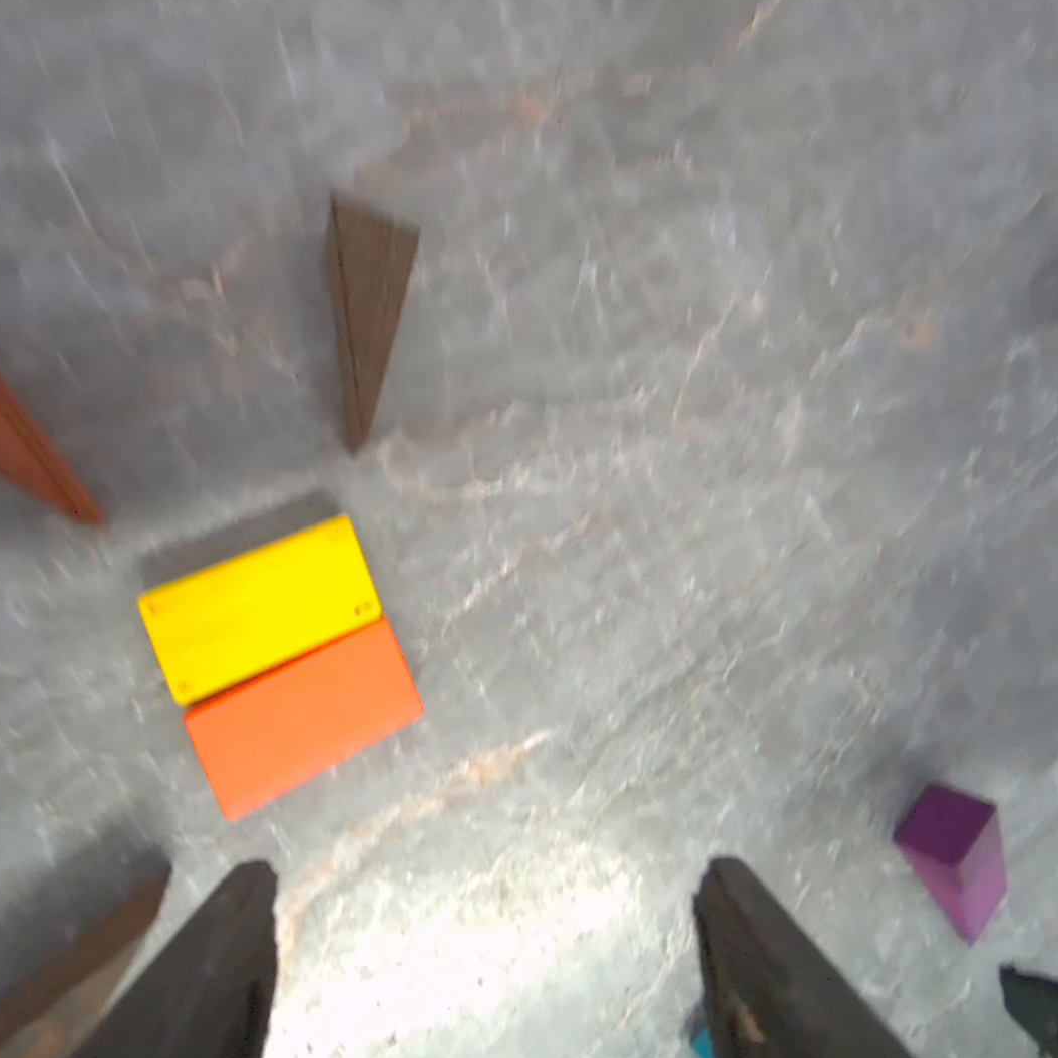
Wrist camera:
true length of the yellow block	5.9cm.
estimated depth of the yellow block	18.4cm.
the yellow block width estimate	3.0cm.
